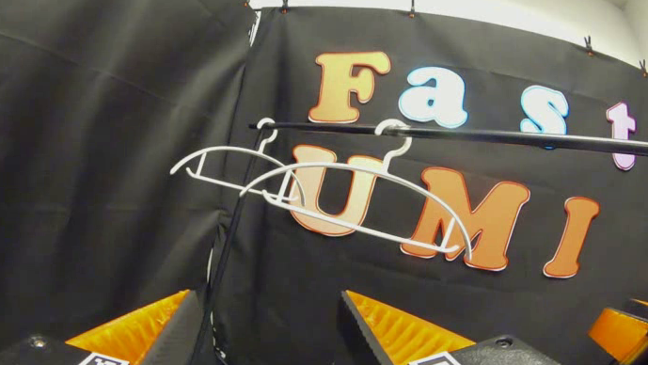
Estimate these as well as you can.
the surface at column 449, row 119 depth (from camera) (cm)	90.0
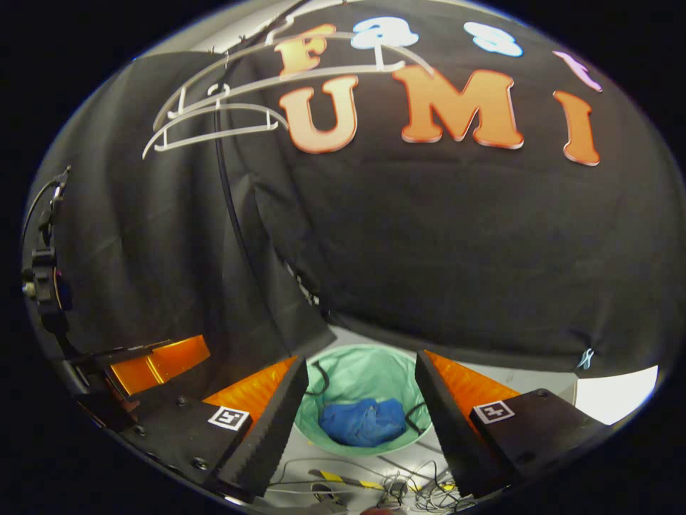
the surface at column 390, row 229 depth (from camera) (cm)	80.4
